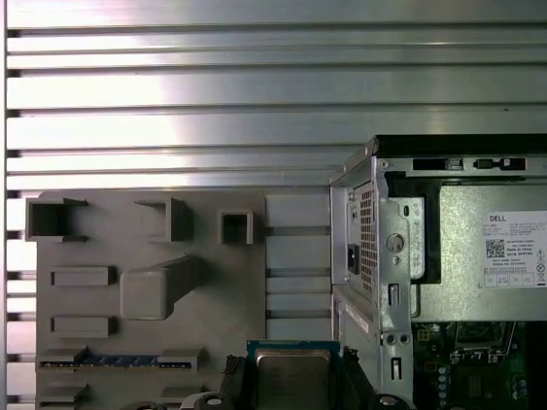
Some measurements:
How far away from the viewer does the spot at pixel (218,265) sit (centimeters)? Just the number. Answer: 36.2
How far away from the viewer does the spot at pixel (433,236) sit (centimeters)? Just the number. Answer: 20.1
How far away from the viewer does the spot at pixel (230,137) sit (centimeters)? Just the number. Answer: 37.6
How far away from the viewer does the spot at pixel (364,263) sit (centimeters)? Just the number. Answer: 28.9
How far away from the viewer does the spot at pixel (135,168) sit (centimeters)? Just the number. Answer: 37.5
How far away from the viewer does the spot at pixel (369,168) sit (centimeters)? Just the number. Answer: 24.3
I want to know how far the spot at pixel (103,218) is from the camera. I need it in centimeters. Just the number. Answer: 36.5
